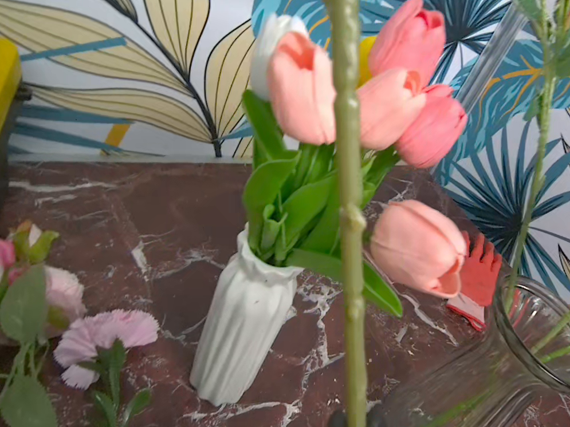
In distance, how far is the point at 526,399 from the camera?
0.901ft

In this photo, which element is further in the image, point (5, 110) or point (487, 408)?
point (5, 110)

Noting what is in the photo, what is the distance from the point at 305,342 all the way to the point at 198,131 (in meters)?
0.36

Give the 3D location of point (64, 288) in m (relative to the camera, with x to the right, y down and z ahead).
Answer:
(-0.184, 0.060, 0.375)

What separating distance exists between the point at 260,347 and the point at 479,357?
181mm

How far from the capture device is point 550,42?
25.2cm

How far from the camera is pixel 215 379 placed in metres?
0.36

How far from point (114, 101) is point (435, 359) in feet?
1.76

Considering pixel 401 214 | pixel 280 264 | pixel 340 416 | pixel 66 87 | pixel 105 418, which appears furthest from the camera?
pixel 66 87

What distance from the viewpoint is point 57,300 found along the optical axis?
0.37 m

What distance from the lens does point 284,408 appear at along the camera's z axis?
1.311 feet

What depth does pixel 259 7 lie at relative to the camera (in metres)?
0.55

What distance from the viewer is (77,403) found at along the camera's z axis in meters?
0.36

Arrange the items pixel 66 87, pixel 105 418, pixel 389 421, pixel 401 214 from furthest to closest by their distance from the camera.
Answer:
pixel 66 87
pixel 389 421
pixel 105 418
pixel 401 214

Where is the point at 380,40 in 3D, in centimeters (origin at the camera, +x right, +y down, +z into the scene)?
(5.3, -8.8, 20.1)

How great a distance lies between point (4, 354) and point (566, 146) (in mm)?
860

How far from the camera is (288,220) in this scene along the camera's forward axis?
0.23m

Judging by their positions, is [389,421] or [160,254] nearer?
[389,421]

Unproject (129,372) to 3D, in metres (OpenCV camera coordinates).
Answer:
(-0.136, 0.137, 0.388)

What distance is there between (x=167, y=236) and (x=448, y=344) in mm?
402

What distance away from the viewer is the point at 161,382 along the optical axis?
39.0 centimetres

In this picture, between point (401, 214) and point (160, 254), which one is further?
point (160, 254)

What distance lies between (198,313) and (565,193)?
0.69 meters
